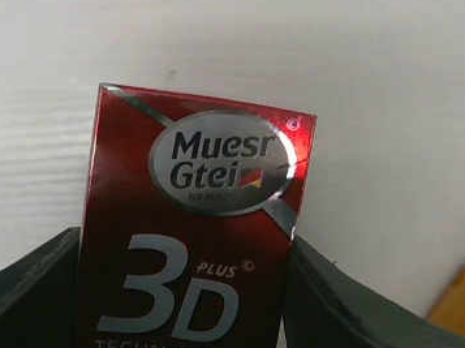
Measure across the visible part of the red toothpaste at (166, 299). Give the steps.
True span ≈ 4.8 cm
Edge pixels: (78, 288), (279, 313)
Span in pixels = √((279 - 78)² + (313 - 288)²) = 203 px
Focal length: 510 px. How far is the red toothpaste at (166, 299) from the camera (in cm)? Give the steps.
Distance = focal length · true span / span in pixels = 510 · 4.8 / 203 = 12.1 cm
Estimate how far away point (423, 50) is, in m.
0.164
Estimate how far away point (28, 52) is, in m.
0.164
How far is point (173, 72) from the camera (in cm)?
16.5
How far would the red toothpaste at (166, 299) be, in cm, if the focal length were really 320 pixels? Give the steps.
Distance = focal length · true span / span in pixels = 320 · 4.8 / 203 = 7.6 cm
